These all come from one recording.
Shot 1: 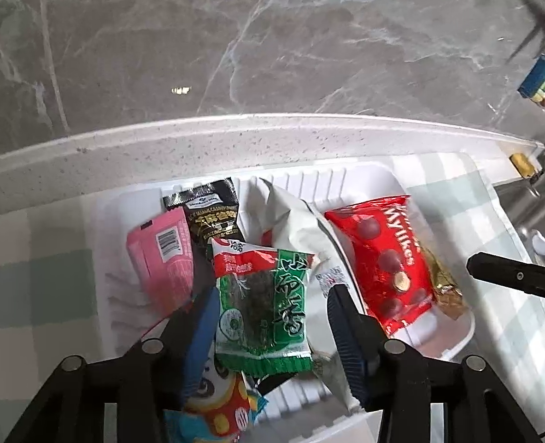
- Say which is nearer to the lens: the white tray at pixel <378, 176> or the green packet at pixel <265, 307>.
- the green packet
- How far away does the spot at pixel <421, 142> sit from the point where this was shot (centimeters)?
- around 36.8 cm
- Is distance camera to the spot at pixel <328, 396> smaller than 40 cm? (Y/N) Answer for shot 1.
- Y
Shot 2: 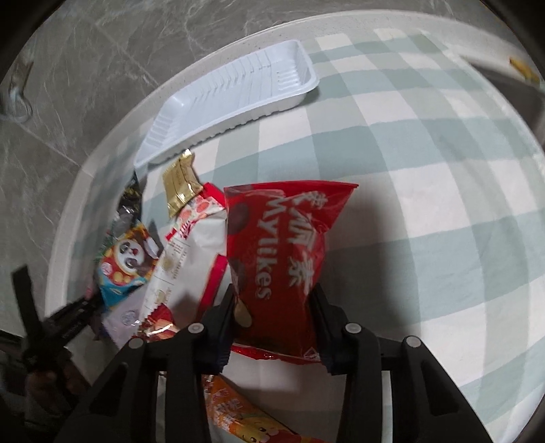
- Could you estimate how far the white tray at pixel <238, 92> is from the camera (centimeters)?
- around 24.5 cm
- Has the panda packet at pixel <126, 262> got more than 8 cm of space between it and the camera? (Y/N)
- Y
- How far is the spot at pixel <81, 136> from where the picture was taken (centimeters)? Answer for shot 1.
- around 18.8 cm
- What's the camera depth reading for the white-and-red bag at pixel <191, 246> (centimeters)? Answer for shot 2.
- around 13.5 cm
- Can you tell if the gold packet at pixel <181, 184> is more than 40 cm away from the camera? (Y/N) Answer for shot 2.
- N
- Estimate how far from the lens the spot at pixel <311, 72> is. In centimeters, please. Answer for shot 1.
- around 23.1 cm
